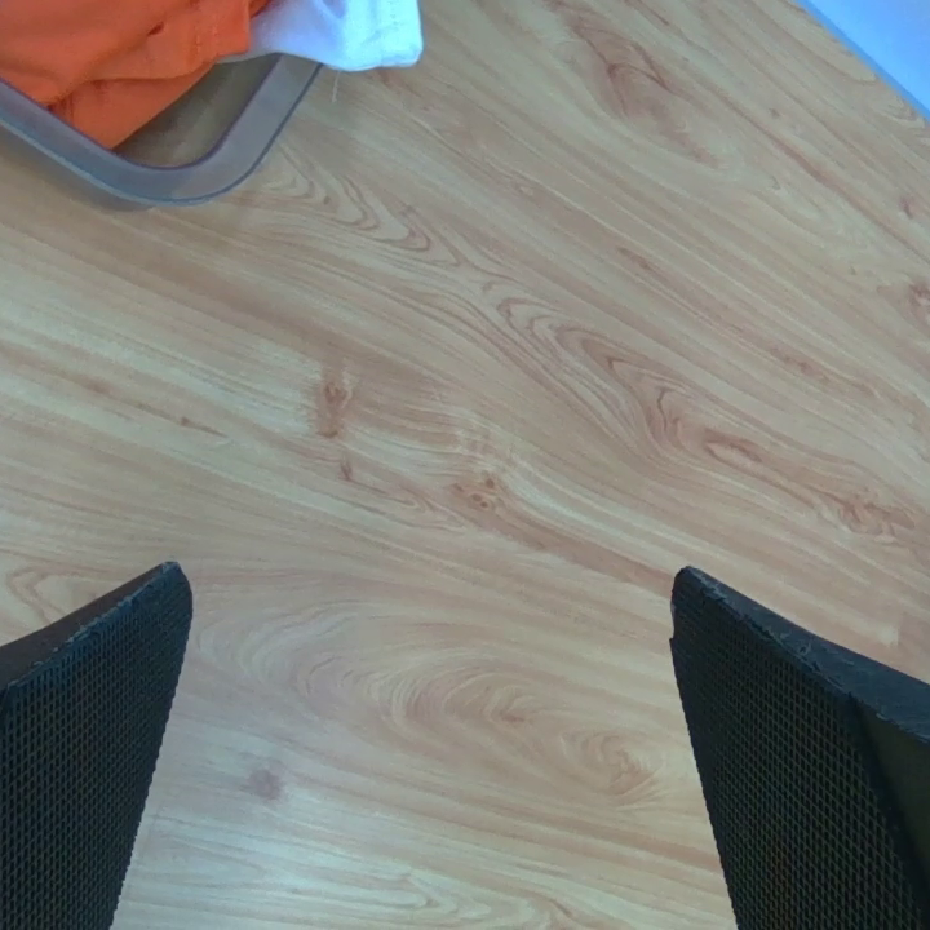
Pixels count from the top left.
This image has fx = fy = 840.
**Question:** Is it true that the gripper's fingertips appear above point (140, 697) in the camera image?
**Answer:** yes

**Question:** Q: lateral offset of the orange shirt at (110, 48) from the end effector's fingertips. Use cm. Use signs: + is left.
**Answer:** 11.9

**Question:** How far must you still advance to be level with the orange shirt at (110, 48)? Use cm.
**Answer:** 23.1

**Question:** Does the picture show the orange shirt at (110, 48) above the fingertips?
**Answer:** yes

